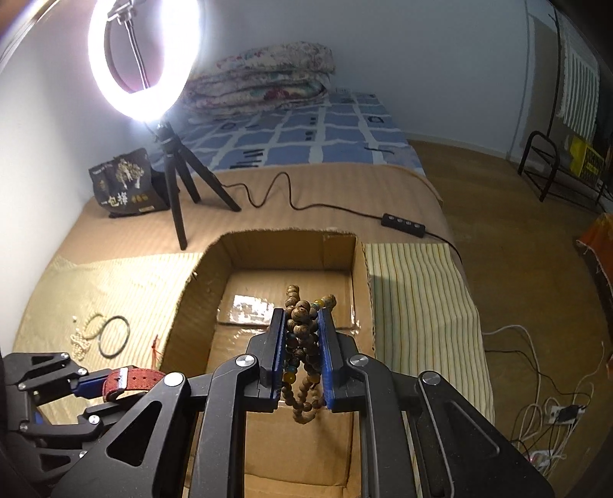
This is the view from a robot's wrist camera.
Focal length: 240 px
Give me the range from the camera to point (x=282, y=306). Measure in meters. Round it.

0.26m

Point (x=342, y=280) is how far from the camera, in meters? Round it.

0.27m

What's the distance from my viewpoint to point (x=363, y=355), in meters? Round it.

0.08m

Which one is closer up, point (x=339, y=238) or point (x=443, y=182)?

point (x=339, y=238)

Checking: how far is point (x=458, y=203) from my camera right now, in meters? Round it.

0.89m

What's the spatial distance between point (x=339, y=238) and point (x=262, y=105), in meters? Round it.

0.95m

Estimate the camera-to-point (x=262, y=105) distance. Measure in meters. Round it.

0.90m

